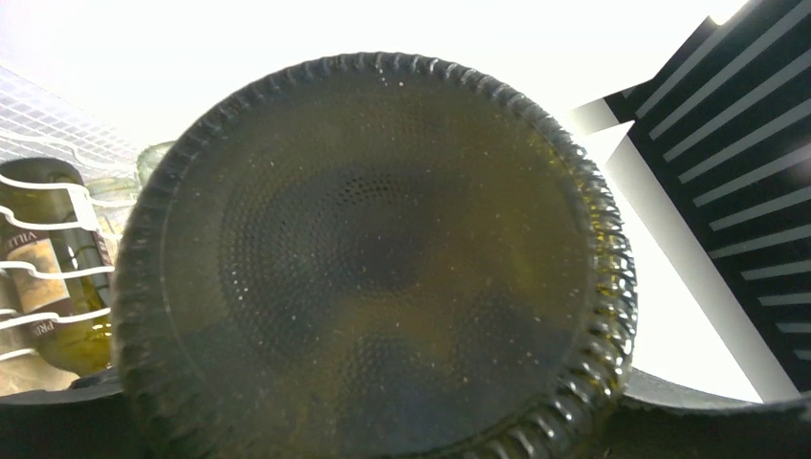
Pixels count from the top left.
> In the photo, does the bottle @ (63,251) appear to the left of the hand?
yes
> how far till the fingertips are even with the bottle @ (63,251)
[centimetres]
About 16 centimetres along the axis.
